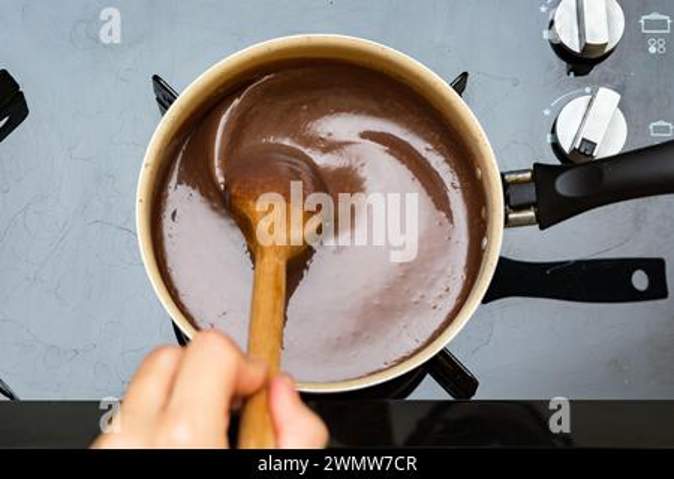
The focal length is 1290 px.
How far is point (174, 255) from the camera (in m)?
0.66
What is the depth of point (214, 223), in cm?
66.1
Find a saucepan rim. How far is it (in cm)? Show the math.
Location: (364, 59)
Edges: (164, 116), (502, 223)
Size in the image = sqrt((502 - 164)^2 + (223 - 116)^2) = 355 px
Physical size ≈ 17.8 cm
Depth = focal length * physical size / size in the image = 1290 * 17.8 / 355 = 64.7 cm
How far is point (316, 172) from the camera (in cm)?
65.8
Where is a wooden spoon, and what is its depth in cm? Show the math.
Location: (268, 258)
Edges: (259, 446), (271, 144)
Size in the image = sqrt((271 - 259)^2 + (446 - 144)^2) = 302 px
Physical size ≈ 14.9 cm
Depth = focal length * physical size / size in the image = 1290 * 14.9 / 302 = 63.6 cm
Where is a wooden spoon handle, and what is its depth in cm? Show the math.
Location: (264, 345)
Edges: (255, 448), (271, 249)
Size in the image = sqrt((271 - 255)^2 + (448 - 249)^2) = 200 px
Physical size ≈ 9.3 cm
Depth = focal length * physical size / size in the image = 1290 * 9.3 / 200 = 60.0 cm
